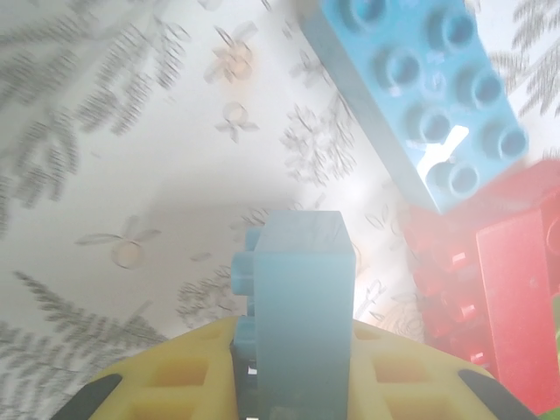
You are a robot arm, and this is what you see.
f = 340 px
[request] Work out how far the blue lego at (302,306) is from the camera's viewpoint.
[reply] I'd say 0.064m.
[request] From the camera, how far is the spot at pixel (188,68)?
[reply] Depth: 0.093m.
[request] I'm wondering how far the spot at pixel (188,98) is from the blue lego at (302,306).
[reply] They're about 0.065m apart.
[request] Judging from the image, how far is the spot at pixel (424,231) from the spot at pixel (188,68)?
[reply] roughly 0.082m
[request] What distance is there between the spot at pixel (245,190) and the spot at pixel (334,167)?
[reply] 0.028m or so.
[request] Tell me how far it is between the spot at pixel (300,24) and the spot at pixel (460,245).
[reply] Just about 0.074m.
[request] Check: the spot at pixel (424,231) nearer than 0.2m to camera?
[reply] Yes
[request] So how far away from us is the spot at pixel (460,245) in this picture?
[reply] Close to 0.087m.
